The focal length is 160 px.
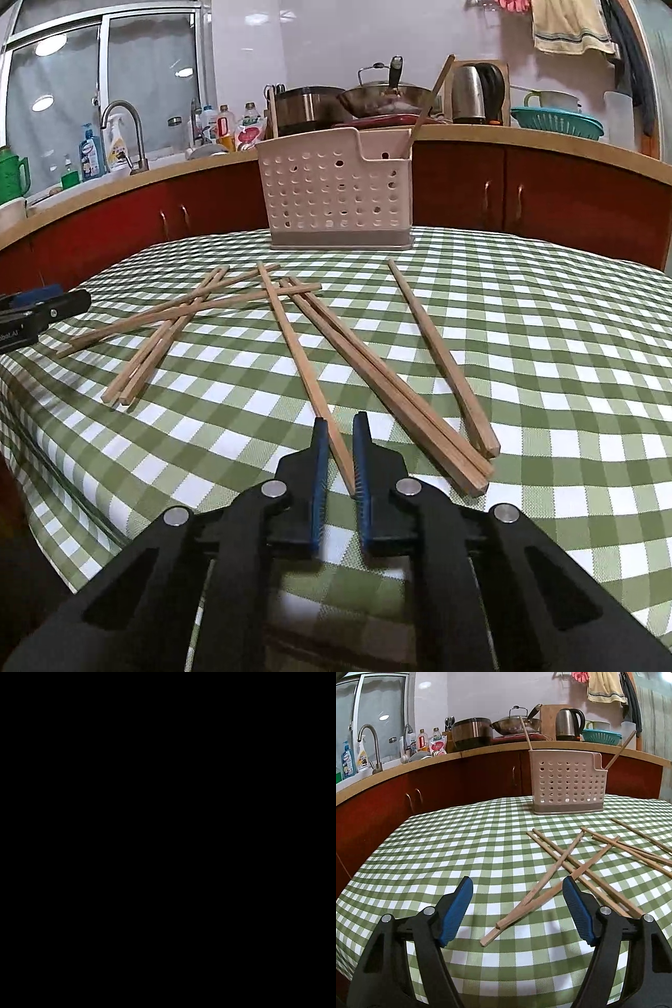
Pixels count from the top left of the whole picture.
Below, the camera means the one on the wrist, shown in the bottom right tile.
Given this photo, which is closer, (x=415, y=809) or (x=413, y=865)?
(x=413, y=865)

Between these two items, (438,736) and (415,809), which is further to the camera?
(438,736)

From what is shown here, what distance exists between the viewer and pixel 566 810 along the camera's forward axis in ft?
1.10

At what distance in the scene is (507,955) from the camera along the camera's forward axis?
0.11 m

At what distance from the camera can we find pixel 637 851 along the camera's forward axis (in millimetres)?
186

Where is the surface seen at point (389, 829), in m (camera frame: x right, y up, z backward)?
(-0.429, 0.038, -0.485)

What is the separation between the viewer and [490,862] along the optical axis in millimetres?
225

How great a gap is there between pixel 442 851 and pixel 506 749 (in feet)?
2.07

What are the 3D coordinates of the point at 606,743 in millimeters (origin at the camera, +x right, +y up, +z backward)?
(600, 587, -682)

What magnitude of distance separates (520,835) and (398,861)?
0.24 meters

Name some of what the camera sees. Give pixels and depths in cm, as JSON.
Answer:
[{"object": "beige perforated utensil holder", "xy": [567, 783], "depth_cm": 30.3}, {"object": "kitchen counter", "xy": [492, 749], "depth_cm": 71.3}, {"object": "green checked tablecloth", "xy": [456, 848], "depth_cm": 27.1}]

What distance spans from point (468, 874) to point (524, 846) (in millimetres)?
99

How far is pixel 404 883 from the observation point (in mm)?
200

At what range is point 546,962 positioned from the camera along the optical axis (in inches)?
3.91

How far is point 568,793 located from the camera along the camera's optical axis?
315 mm

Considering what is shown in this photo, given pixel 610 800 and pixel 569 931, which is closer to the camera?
pixel 569 931

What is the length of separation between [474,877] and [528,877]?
0.07 metres

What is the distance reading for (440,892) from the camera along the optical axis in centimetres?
18.2
